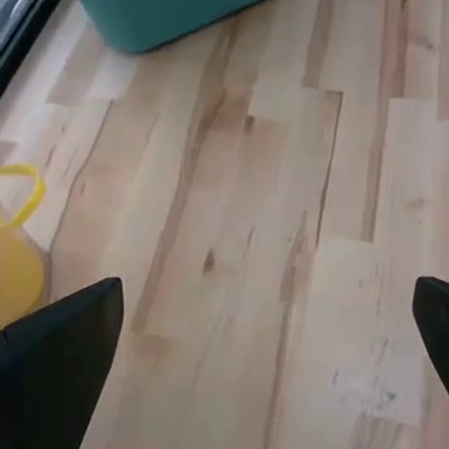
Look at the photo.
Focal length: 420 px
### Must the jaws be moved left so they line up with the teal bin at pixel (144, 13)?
Yep

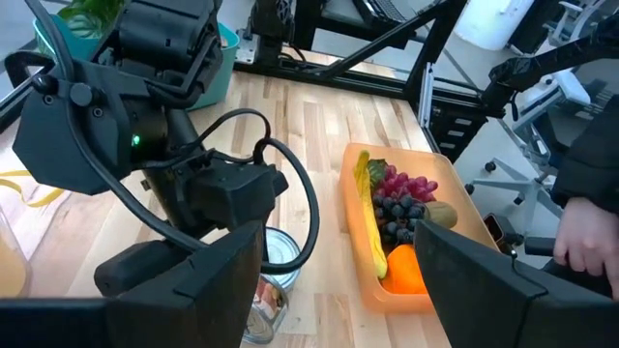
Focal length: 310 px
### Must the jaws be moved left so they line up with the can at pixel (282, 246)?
Yep

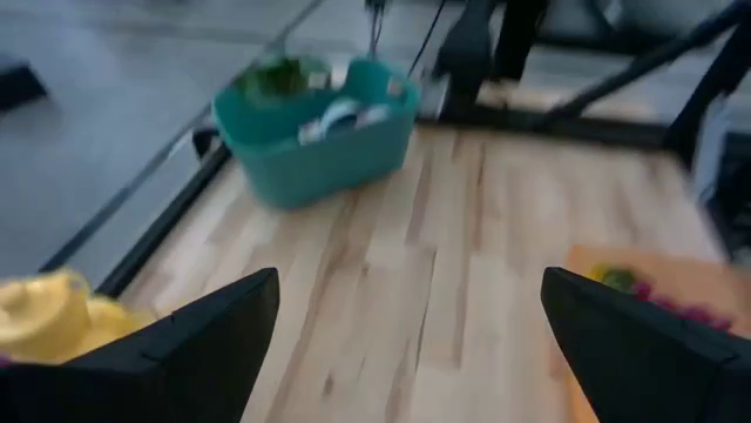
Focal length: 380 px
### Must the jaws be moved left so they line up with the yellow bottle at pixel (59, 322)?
Yep

